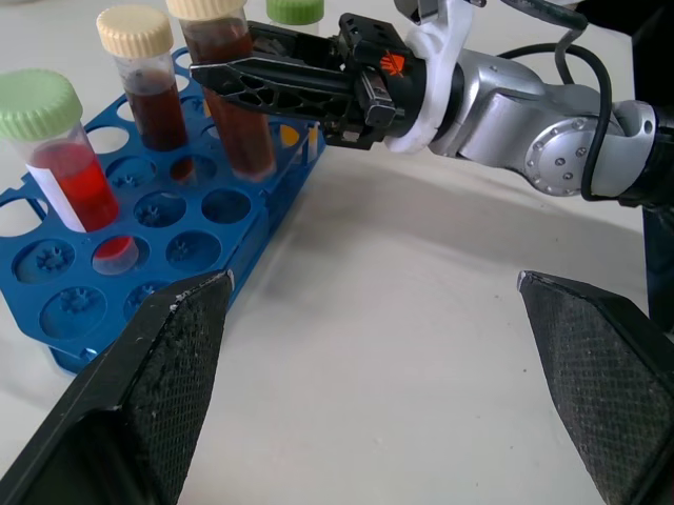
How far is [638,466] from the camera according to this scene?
2.42 inches

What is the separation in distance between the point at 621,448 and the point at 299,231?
24.2 cm

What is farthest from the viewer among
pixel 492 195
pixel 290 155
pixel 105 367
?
pixel 492 195

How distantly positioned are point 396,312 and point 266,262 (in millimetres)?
90

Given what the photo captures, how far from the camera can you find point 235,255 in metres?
0.231

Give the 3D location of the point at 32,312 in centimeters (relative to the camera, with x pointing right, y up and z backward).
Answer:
(-14.6, -2.8, -19.5)

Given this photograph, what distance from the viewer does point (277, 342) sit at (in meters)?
0.241

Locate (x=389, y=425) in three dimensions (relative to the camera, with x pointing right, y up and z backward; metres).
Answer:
(0.027, -0.091, -0.220)

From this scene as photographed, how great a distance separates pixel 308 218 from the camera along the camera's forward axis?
30.0 cm

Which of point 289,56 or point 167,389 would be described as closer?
point 167,389

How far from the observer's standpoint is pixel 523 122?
0.217 metres

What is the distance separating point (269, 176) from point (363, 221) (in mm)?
81

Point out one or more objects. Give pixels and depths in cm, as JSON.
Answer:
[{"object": "brown cream-capped tube", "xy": [150, 85], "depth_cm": 22.2}, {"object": "red green-capped tube", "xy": [65, 159], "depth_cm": 18.4}]

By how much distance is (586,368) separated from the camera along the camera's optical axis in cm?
7.5

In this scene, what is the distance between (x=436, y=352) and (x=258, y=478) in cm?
11.9

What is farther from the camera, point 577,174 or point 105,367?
point 577,174

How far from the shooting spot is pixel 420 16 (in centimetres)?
20.8

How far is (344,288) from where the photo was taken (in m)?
0.267
